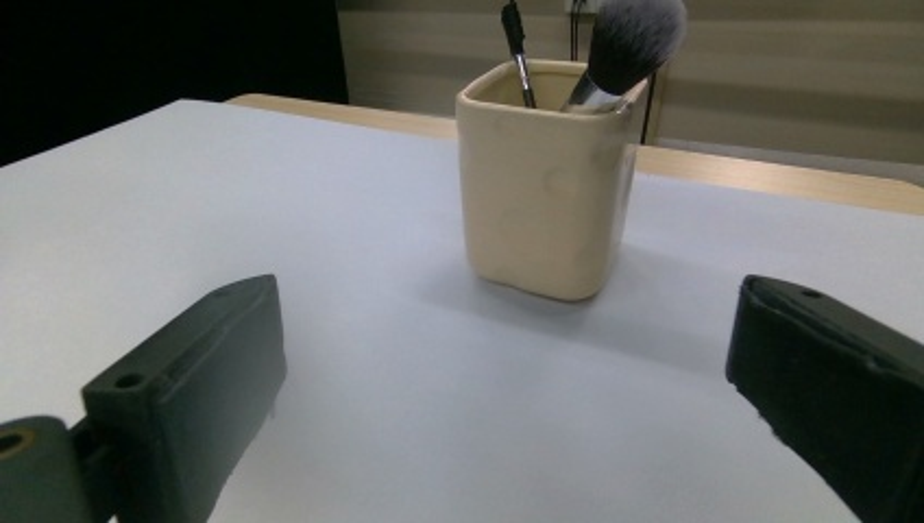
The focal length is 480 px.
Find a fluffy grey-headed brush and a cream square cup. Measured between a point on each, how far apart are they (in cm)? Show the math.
Fluffy grey-headed brush: at (639, 27), depth: about 17.0 cm
Cream square cup: at (548, 160), depth: about 21.2 cm
Offset in the image plane: about 4.7 cm
Depth offset = 21.2 - 17.0 = 4.2 cm
Total distance = sqrt(offset in the image plane^2 + depth offset^2) = sqrt(4.7^2 + 4.2^2) = 6.3 cm
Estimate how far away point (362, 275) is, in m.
0.297
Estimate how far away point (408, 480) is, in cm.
18.9
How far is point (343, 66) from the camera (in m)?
1.379
